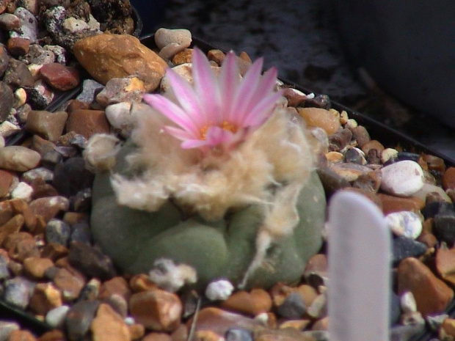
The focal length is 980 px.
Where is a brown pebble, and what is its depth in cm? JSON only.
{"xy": [423, 287], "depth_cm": 23.0}
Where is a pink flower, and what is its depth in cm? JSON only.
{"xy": [217, 103], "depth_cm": 22.7}
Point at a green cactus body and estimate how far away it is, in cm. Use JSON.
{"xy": [205, 236], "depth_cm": 21.6}
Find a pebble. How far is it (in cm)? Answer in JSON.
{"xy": [119, 59], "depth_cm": 29.4}
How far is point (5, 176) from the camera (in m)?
0.26
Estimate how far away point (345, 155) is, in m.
0.28
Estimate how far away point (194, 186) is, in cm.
21.5
